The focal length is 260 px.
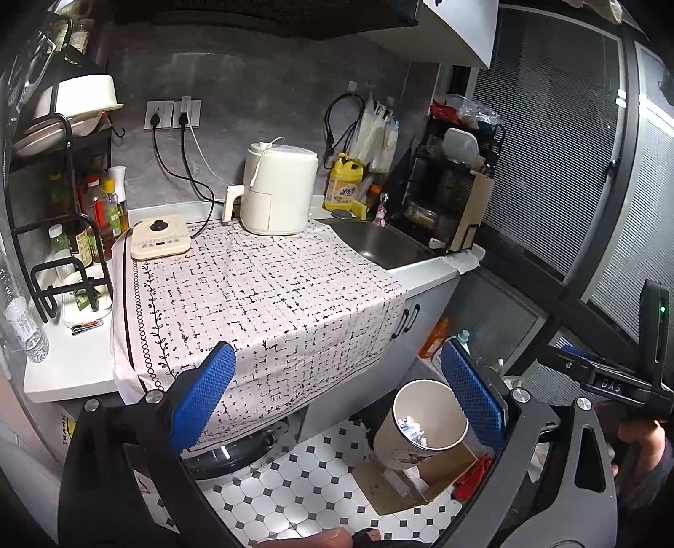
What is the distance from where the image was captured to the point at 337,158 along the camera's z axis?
3.180 feet

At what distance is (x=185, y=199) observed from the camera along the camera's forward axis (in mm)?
730

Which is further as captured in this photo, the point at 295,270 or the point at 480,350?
the point at 480,350

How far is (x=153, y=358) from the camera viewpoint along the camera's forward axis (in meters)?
0.32

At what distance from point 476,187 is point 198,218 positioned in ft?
3.09

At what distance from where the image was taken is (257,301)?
1.673ft

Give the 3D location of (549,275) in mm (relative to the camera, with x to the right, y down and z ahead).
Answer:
(838, 16, 768)

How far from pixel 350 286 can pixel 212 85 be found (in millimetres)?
720

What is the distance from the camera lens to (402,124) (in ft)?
3.32

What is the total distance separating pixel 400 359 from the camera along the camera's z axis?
1.05 metres

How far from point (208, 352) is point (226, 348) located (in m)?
0.33

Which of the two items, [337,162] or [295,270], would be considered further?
[337,162]

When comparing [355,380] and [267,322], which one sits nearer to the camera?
[267,322]

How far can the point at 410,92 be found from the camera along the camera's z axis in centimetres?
94.3

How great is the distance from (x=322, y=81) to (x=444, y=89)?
548mm

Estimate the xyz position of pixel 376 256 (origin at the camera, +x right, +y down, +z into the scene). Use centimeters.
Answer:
(17.0, -6.3, 106.5)

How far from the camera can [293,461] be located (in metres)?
0.97
